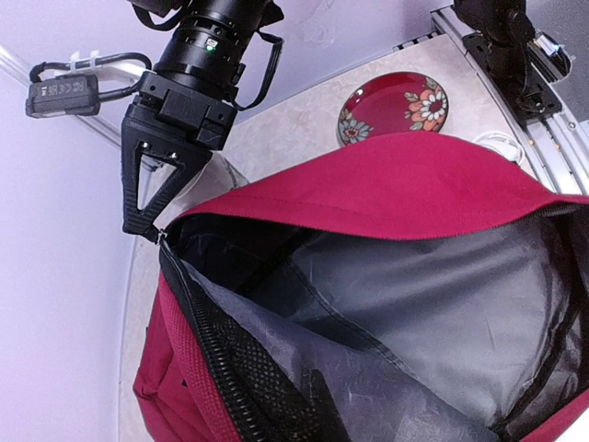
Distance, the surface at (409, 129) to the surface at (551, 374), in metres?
Somewhere around 0.331 metres.
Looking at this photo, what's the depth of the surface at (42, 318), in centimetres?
About 43.4 centimetres.
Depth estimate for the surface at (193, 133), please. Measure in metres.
Approximately 0.193 metres.
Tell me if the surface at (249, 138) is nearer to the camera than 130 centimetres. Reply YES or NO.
YES.
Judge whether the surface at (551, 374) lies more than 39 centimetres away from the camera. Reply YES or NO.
NO.
